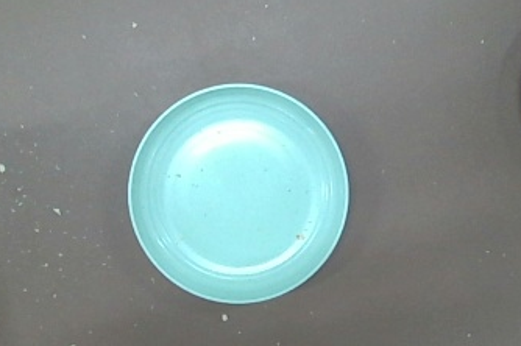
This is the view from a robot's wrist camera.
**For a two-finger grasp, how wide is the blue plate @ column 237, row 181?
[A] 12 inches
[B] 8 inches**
B

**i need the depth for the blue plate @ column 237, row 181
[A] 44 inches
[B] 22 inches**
B

